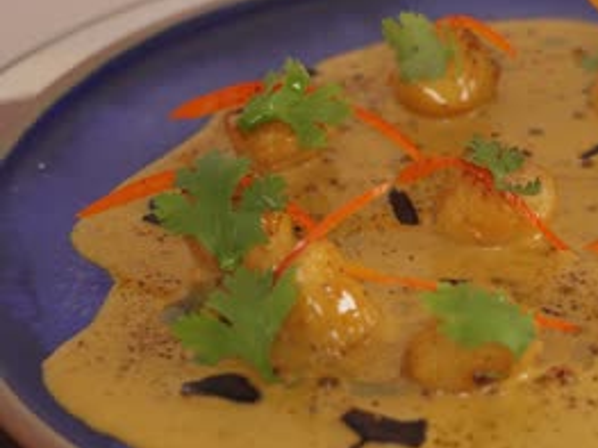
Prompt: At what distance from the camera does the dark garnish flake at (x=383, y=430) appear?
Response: 49.6 cm.

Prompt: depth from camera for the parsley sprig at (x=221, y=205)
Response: 53.7 cm.

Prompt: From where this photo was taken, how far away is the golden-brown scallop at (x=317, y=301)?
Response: 51.6 cm.

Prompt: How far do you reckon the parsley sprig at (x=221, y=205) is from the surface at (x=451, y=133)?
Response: 9.4 cm.

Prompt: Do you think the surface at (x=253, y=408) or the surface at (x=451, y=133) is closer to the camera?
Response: The surface at (x=253, y=408).

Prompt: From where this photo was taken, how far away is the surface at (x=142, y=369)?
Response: 51.4 cm.

